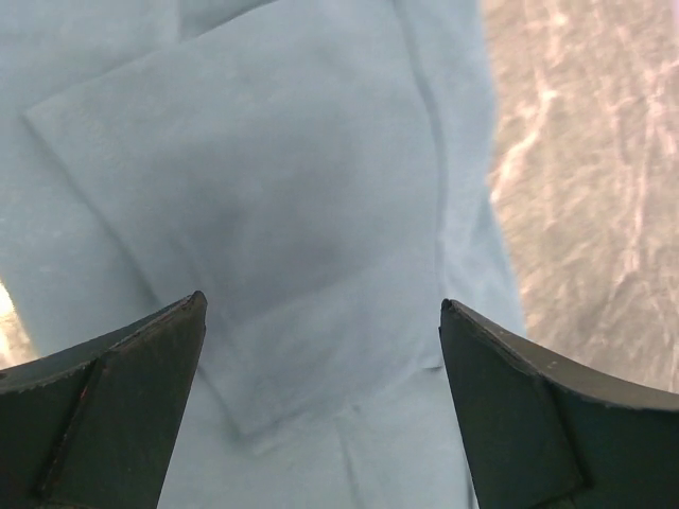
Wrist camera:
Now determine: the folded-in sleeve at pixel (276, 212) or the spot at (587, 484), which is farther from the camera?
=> The more distant is the folded-in sleeve at pixel (276, 212).
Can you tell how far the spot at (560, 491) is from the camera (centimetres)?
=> 7.1 cm from the camera.
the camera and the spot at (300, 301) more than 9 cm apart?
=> Yes
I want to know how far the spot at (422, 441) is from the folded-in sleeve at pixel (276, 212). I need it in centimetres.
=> approx 17.9 cm
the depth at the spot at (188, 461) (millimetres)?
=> Looks like 201 mm.
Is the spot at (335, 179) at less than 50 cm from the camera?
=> Yes
